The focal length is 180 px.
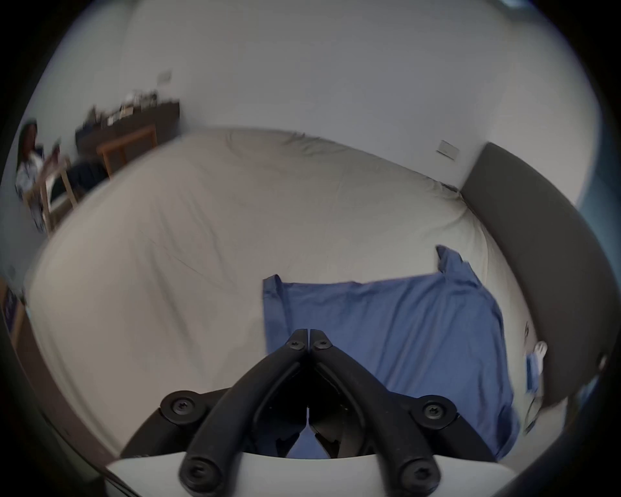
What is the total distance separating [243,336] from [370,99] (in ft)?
4.098

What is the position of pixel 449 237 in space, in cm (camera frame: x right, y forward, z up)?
(50.5, 54.7, 4.3)

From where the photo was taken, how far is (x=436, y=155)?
961 millimetres

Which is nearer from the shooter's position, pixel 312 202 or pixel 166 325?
pixel 166 325

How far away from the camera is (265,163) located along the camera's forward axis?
2.024ft

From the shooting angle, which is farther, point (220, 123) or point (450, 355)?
point (220, 123)

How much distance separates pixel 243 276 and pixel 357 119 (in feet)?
3.688

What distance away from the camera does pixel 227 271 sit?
29.7cm

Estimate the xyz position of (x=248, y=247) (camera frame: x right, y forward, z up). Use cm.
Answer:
(-12.1, 34.4, 0.4)

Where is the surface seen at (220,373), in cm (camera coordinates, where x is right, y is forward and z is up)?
(-11.9, 18.8, -16.4)

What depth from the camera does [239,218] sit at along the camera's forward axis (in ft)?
1.289

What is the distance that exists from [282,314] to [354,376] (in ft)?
0.723

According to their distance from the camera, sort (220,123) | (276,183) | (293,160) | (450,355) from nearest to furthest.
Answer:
(450,355) < (276,183) < (293,160) < (220,123)

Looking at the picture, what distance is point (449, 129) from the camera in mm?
807

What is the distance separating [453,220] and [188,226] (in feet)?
3.156

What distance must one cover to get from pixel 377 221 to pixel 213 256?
0.421 metres

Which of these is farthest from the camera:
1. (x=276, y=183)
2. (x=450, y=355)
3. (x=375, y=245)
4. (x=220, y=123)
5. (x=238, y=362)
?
(x=220, y=123)

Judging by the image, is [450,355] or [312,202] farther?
[312,202]

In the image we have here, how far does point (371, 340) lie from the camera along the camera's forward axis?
0.862 feet

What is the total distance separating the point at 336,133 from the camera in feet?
3.326

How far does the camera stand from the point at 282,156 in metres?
0.691

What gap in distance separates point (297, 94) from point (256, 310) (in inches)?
46.75

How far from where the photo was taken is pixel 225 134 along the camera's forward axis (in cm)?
84.2
